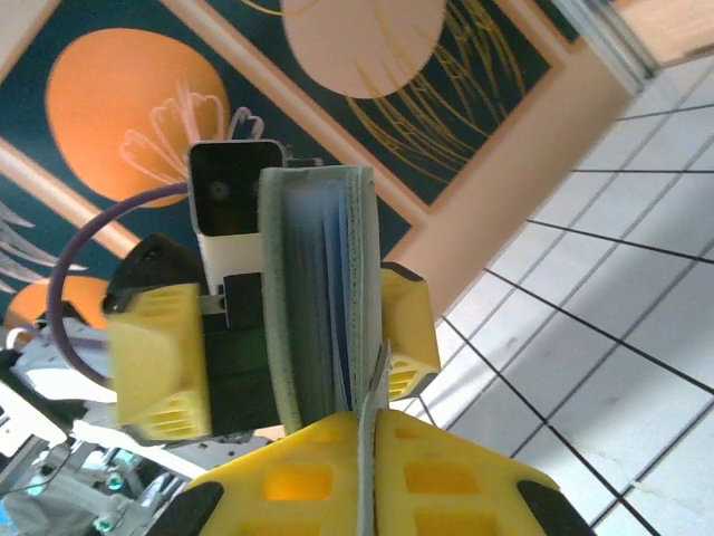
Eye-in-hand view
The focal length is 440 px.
Input: I want the depth gap: how far behind the card holder at (367, 429) is point (231, 125) (inches)? Answer in JSON.
Output: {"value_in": 23.8}
Input: I want the depth gap: how far behind point (222, 210) is point (51, 41) (inches)? Answer in JSON.
Output: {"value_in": 16.9}
Input: Can you measure the card holder at (367, 429) to point (106, 152) (inches)? Answer in JSON.
Output: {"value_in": 28.7}
Input: Which one's further back, point (125, 287) or point (83, 136)? Answer in JSON.
Output: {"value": "point (83, 136)"}
Input: What's the as-the-crow-flies distance from point (231, 125) to point (51, 41) (inches)? Answer in JSON.
Output: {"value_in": 10.6}
Input: What is the distance between the camera and point (106, 152) (inches)? Answer in JSON.
Output: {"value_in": 26.1}
Input: What's the range from the camera to point (659, 373) (inches)? Answer in JSON.
Output: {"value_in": 13.8}
Input: How far would I have to move to get from point (125, 287) to point (659, 373) in a straight line (inches)? Answer in JSON.
Output: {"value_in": 15.5}
